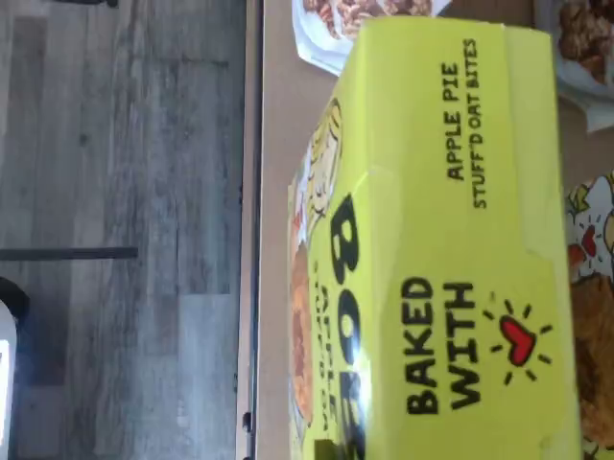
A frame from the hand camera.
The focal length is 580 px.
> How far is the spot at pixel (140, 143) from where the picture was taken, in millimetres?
1020 mm
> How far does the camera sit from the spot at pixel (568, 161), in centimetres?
32.0 cm
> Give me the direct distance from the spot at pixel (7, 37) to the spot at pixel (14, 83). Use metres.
0.089 m
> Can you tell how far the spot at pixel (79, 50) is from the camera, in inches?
40.8 in
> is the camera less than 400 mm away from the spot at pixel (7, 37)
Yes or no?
no
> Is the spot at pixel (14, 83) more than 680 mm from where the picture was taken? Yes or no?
yes
